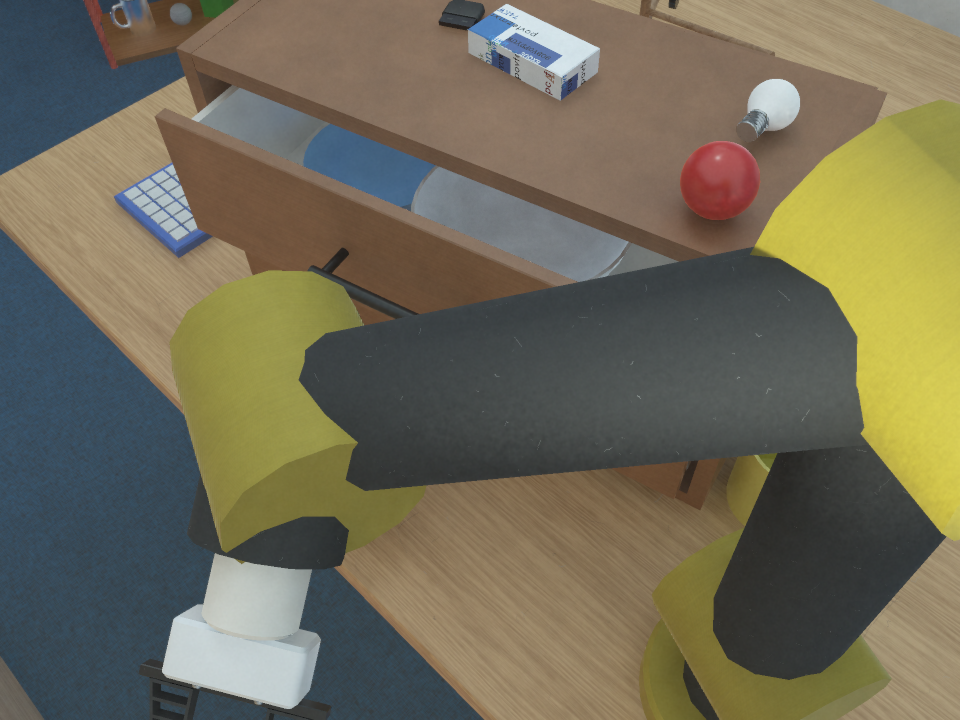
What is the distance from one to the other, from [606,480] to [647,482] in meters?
0.044

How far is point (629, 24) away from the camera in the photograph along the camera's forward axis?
2.394 ft

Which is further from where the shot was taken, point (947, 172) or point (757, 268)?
point (757, 268)

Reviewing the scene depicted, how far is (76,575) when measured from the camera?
59.20 inches

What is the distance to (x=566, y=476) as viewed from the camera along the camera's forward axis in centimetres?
82.7

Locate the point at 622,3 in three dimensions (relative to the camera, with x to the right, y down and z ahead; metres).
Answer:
(0.205, -0.514, 1.285)

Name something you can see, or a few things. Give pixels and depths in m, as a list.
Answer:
- box (533,51): 0.673 m
- bulb (769,109): 0.619 m

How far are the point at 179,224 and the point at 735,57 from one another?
630mm

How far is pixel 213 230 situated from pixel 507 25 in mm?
310

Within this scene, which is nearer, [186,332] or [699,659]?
[186,332]

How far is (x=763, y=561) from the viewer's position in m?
0.468

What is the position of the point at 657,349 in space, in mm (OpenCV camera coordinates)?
(68, -4, 342)

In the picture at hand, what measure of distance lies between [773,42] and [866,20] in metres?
0.146

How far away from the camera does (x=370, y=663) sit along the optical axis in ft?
4.608

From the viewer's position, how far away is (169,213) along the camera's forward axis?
3.367ft

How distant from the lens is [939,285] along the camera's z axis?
0.933 feet

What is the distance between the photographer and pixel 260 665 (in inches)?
18.10

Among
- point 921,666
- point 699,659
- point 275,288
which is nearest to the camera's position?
point 275,288
